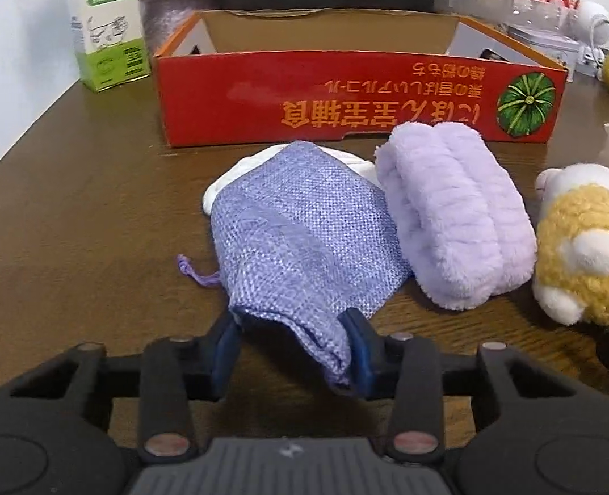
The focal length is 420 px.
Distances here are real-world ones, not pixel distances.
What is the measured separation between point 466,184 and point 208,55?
0.19 meters

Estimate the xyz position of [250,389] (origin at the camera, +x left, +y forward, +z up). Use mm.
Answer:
(20, 152, -53)

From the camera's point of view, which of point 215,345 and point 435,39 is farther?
point 435,39

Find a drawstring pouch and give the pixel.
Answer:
[295,231]

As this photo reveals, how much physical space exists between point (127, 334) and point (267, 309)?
78 mm

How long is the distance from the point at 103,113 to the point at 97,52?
93mm

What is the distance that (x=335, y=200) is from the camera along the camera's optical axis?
20.4 centimetres

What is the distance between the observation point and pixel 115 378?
0.09 m

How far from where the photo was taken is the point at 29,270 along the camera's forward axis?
0.20 m

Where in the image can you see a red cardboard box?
[352,100]

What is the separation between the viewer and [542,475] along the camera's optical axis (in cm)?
4.9

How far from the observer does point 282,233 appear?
0.17 metres

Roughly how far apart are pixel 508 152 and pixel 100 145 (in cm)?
33.2

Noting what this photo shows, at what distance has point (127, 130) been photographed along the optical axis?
332mm

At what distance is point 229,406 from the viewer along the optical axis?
147 mm

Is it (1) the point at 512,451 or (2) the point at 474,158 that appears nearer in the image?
(1) the point at 512,451

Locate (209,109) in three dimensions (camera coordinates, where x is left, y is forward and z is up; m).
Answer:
(0.066, 0.281, 0.096)

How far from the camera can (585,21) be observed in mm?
517

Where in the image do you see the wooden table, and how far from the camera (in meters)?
(68, 191), 0.258 meters

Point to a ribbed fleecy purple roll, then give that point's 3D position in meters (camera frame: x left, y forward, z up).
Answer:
(454, 219), at (-0.062, 0.168, 0.011)

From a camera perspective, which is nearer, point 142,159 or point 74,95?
point 142,159
